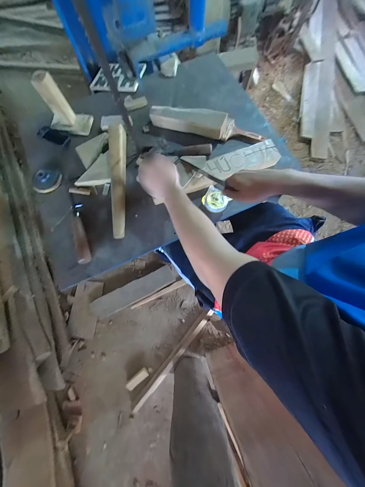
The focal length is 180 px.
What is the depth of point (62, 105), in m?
0.515
